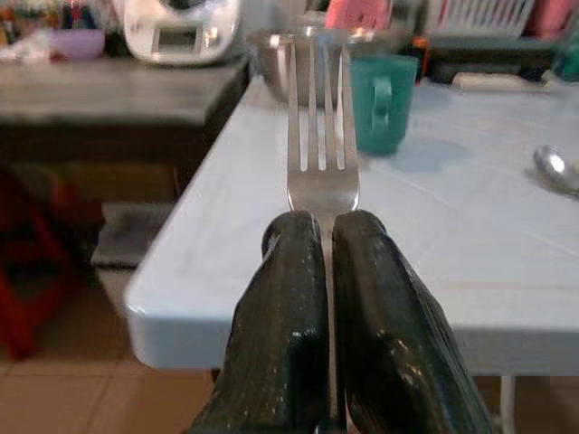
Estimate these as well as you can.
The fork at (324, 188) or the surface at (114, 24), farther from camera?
That's the surface at (114, 24).
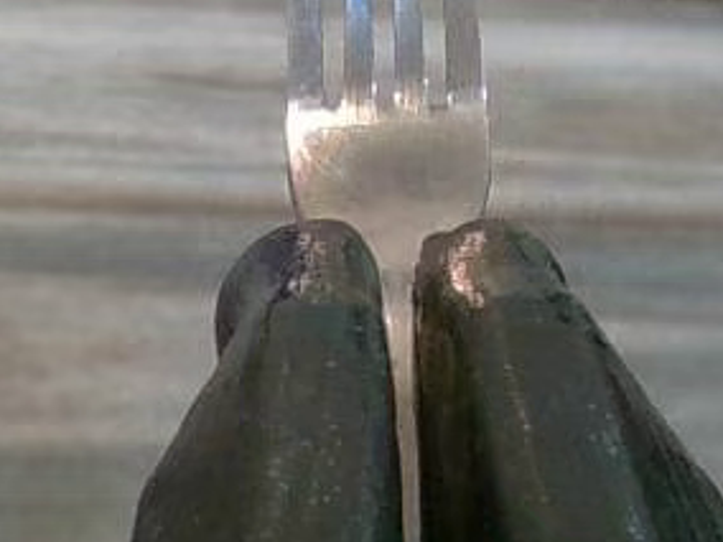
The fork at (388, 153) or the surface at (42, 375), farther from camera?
That's the surface at (42, 375).
